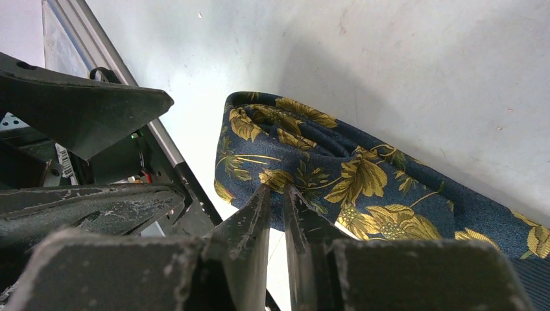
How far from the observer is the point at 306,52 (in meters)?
0.17

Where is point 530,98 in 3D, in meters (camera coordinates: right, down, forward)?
(0.100, -0.023, 0.109)

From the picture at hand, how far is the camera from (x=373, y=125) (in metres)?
0.15

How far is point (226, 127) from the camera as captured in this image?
14.9 centimetres

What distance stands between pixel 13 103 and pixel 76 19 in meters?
0.28

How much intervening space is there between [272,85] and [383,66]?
0.249 ft

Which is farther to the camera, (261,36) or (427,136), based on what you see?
(261,36)

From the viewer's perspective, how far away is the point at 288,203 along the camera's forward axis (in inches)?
4.77

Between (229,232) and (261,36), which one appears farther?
(261,36)

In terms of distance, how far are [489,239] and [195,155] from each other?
23.7 centimetres

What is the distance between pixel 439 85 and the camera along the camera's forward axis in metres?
0.13

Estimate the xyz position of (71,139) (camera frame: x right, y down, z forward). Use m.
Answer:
(-0.137, -0.011, 0.184)

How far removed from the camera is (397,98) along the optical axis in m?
0.14

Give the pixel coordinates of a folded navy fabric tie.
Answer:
[363,181]

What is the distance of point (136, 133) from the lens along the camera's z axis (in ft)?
1.05

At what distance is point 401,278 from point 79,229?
5.31 inches

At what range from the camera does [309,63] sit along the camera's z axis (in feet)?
0.55

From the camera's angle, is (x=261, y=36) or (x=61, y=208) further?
(x=261, y=36)
